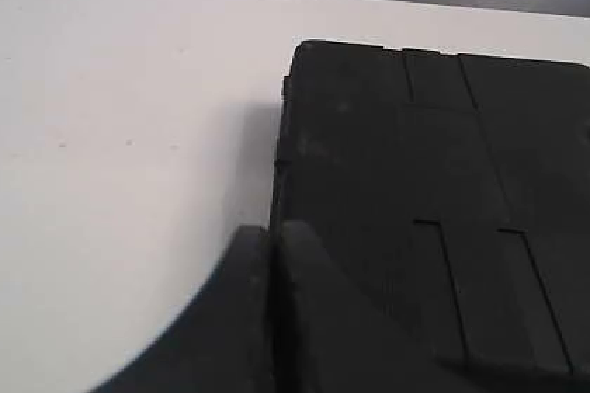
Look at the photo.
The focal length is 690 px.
[request] Where's the case @ column 481, row 218 relative to the claw, left or right? Return JSON.
[reply] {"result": "right"}
[request] Range to the case @ column 481, row 218 (centimetres)? Return JSON.
[reply] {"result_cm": 31.8}
